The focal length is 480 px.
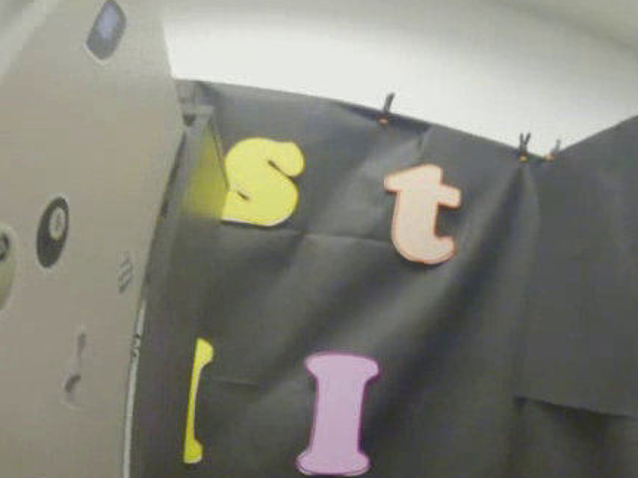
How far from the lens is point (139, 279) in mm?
504

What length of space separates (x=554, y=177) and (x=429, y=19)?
2.555 ft

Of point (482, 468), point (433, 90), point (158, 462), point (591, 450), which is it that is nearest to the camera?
point (158, 462)

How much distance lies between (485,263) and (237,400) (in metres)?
0.726

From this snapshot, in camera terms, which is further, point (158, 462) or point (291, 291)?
point (291, 291)

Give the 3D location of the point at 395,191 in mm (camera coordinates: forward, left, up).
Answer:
(1208, -185, 143)

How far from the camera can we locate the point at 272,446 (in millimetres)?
1013

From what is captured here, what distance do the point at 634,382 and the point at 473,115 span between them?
3.118 ft

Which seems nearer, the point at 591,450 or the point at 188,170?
the point at 188,170

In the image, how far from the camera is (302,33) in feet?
4.557

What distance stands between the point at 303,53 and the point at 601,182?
90.8cm

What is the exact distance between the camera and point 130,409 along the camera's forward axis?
0.483 meters

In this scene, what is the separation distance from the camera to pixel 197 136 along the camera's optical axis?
564mm

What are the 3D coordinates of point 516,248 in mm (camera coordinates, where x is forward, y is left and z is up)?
(1214, -515, -9)

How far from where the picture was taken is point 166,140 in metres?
0.515

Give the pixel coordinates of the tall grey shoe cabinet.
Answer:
(28,300)

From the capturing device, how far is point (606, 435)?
78.9 centimetres

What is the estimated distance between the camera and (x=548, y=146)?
52.96 inches
